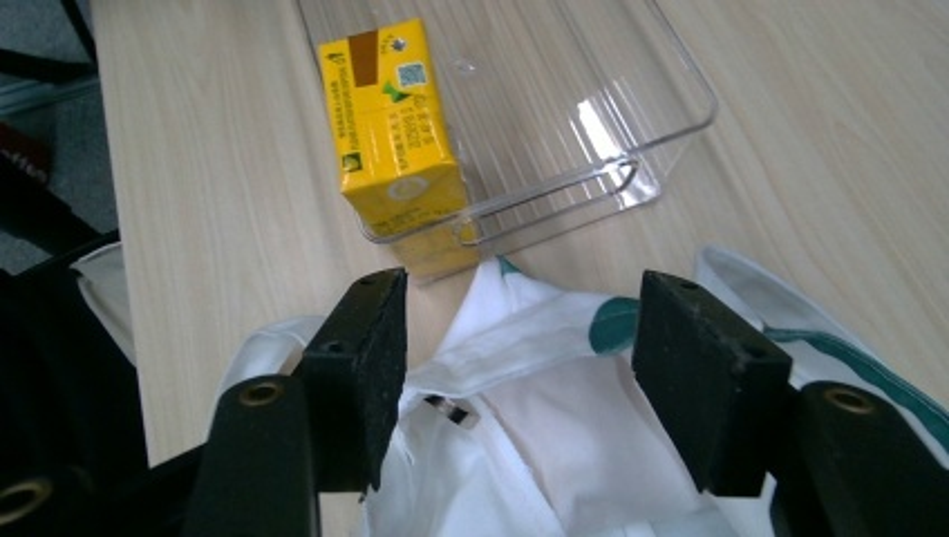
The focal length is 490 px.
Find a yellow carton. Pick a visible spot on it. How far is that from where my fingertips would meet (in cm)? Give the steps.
Where the fingertips would meet: pixel (512, 296), depth ≈ 11.2 cm
Yellow carton: pixel (399, 182), depth ≈ 16.6 cm
Ahead = object depth - fingertip depth = 16.6 - 11.2 = 5.4 cm
Right of the fingertips ≈ -3.4 cm
Down from the fingertips ≈ -3.6 cm
Straight-line distance = sqrt(ahead^2 + right^2 + down^2) = sqrt(5.4^2 + (-3.4)^2 + (-3.6)^2) = 7.3 cm
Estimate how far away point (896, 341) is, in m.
0.240
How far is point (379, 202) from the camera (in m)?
0.175
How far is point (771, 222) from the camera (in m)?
0.262
